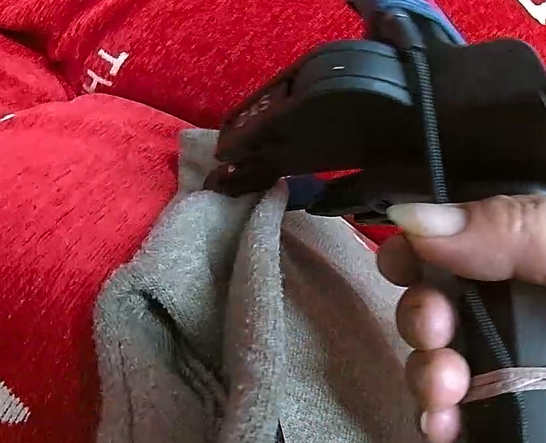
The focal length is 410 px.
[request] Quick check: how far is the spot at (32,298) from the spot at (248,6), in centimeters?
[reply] They're about 27.8 centimeters apart.
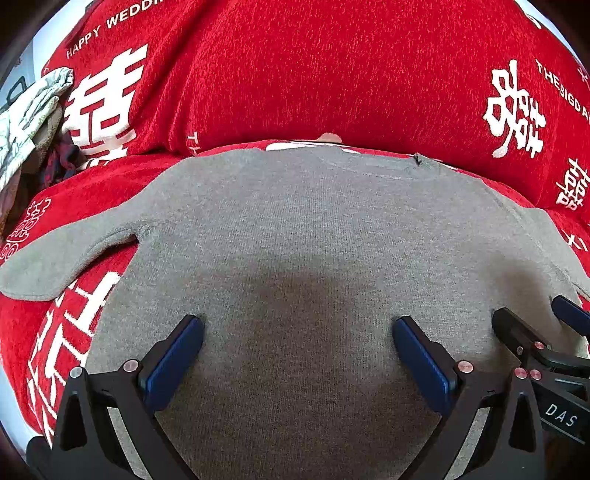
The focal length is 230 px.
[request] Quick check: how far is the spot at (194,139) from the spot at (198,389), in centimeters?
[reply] They're about 40.7 centimeters apart.
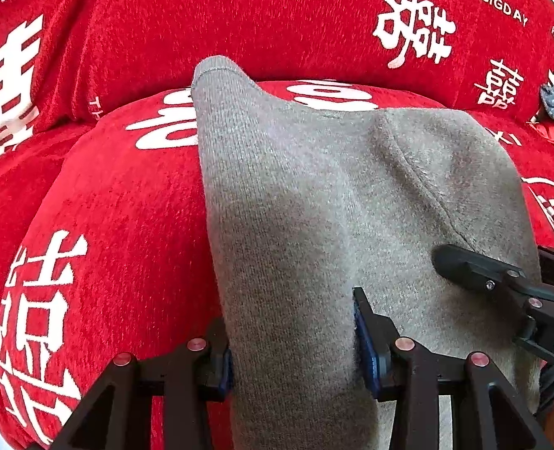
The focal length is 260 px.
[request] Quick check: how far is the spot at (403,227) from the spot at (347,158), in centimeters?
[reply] They're about 5.8 centimeters apart.
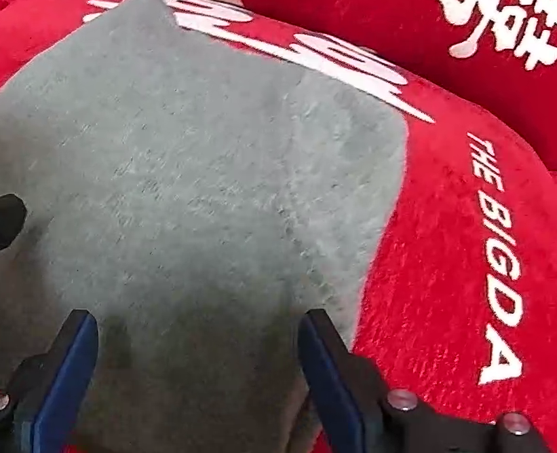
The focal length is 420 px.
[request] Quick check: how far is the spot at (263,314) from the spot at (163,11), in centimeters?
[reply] They're about 23.4 centimeters apart.
